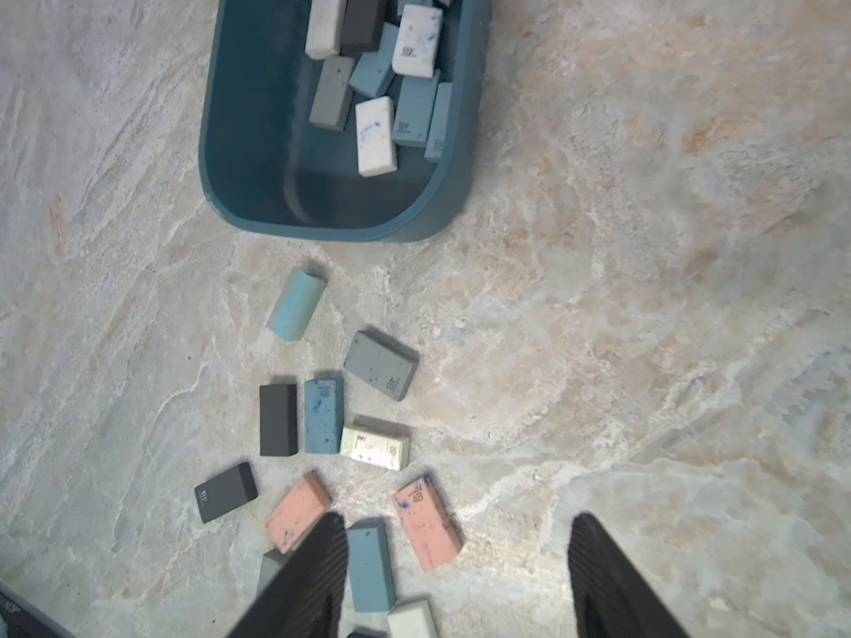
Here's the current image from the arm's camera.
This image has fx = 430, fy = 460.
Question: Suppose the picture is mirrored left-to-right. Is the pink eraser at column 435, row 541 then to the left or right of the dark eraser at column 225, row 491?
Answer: Left.

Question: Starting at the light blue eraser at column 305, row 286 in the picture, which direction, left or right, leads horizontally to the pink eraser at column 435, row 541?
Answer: Right.

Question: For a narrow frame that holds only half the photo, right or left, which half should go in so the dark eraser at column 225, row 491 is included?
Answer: Left.

